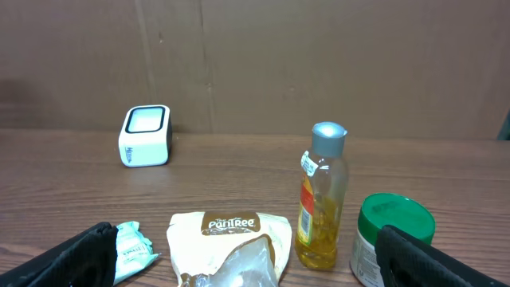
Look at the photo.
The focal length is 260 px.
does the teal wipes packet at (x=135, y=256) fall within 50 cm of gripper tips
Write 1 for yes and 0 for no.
1
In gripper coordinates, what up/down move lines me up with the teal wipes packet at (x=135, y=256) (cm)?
It's 16.7 cm down.
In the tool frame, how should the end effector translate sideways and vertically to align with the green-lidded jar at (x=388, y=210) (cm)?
It's 13.4 cm right and 9.6 cm down in the gripper's frame.
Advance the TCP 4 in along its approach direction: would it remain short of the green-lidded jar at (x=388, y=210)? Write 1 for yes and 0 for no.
1
